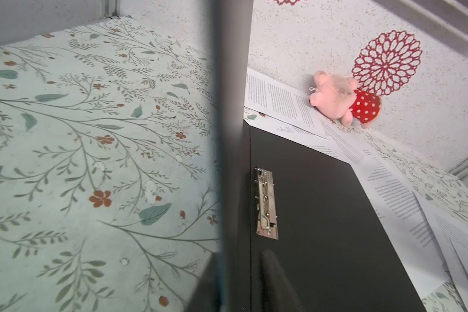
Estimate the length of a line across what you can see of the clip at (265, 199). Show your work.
Actual size ≈ 9.5 cm
Opposite edges: (264, 169), (267, 237)
Size in pixels = √((267 - 264)² + (237 - 169)²) = 68 px
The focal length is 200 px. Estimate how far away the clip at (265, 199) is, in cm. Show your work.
Depth = focal length · actual size / size in pixels = 200 · 9.5 / 68 = 27.9 cm
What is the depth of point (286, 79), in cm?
61.5
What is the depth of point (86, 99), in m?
0.268
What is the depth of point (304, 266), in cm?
22.2
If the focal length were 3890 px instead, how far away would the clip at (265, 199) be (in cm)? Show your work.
Depth = focal length · actual size / size in pixels = 3890 · 9.5 / 68 = 543.5 cm
